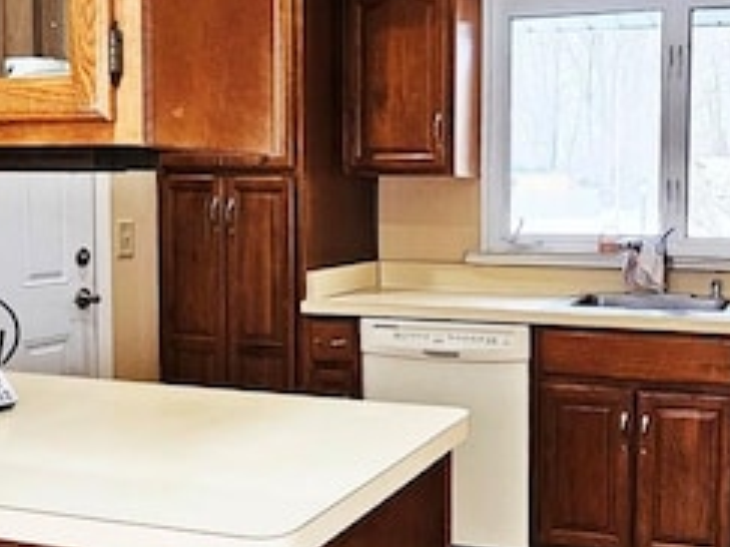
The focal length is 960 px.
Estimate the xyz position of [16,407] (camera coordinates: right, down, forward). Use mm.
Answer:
(-600, 234, 1787)

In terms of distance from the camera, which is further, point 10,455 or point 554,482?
point 554,482

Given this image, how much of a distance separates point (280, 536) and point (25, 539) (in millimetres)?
345

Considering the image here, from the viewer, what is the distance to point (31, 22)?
136 cm

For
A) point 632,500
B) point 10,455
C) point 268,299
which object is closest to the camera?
point 10,455

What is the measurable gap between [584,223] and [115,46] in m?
2.68

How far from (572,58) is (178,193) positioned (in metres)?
1.57

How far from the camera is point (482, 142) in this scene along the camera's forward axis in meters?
3.74

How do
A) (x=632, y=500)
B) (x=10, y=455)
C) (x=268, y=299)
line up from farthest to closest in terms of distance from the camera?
(x=268, y=299) > (x=632, y=500) > (x=10, y=455)

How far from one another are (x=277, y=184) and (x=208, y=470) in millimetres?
2191

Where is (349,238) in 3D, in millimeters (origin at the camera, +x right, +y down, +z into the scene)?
(-45, -136, 3771)

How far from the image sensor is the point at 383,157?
358 centimetres

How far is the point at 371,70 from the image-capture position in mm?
3554

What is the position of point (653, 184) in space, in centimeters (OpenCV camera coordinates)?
(110, -34, 351)

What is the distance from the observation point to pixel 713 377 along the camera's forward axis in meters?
2.82

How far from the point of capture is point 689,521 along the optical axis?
290 cm

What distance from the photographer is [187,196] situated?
144 inches

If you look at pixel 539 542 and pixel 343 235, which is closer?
pixel 539 542

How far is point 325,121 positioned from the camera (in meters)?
3.55

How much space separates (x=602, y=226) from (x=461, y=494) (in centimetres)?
116

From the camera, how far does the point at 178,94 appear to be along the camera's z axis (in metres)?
1.29

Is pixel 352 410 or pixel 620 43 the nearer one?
pixel 352 410

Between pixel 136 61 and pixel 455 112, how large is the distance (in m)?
2.36
